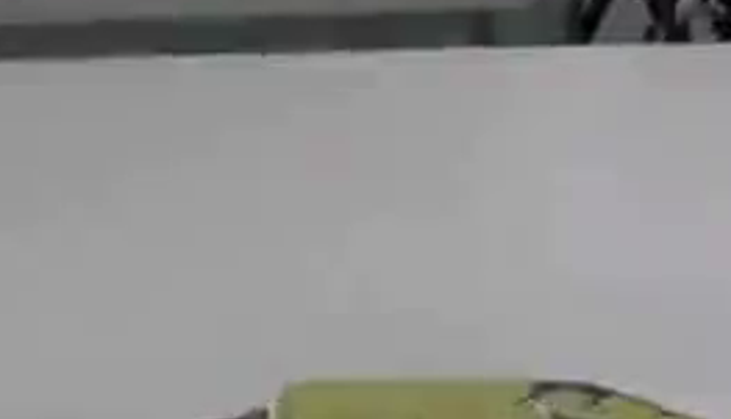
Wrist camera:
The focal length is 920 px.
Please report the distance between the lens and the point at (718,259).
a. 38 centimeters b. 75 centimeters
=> a. 38 centimeters
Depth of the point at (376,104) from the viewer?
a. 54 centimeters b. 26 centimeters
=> a. 54 centimeters
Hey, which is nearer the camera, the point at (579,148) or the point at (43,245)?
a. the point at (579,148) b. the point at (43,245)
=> b. the point at (43,245)
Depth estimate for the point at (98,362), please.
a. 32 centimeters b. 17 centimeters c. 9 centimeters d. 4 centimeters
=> a. 32 centimeters
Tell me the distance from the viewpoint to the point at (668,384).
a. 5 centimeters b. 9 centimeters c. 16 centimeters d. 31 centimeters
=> d. 31 centimeters
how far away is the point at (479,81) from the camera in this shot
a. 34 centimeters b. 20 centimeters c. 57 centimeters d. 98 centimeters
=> c. 57 centimeters
